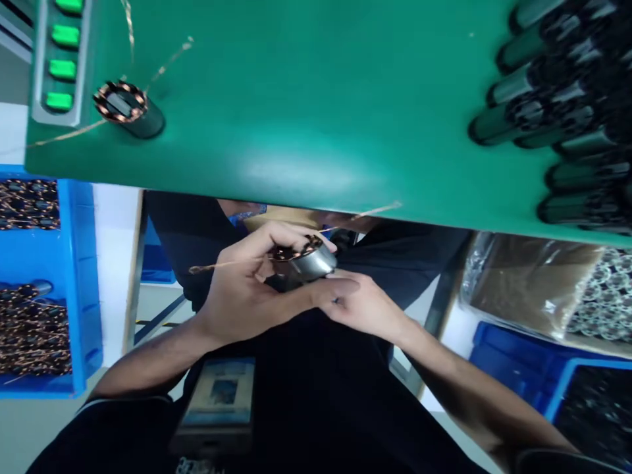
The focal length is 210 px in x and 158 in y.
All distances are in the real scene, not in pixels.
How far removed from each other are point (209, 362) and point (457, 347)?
60.9cm

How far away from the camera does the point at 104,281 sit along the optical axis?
37.7cm

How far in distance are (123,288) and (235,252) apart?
459 mm

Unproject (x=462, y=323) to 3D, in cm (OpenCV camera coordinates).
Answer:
(34.4, 27.8, 59.6)

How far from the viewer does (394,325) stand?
11.02 inches

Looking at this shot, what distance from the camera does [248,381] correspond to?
22.5 centimetres

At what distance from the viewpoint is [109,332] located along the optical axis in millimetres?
382

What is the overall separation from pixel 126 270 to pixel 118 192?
223 mm

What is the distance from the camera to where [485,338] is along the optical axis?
595 millimetres

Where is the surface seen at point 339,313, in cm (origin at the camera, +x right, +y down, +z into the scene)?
(2.8, 13.1, 28.2)

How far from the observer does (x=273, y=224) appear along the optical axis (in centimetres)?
15.0

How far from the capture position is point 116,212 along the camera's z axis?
36.7cm

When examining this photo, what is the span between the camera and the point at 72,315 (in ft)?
0.977

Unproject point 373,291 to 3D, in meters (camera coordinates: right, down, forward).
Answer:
(0.072, 0.095, 0.299)

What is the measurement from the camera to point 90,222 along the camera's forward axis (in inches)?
13.05
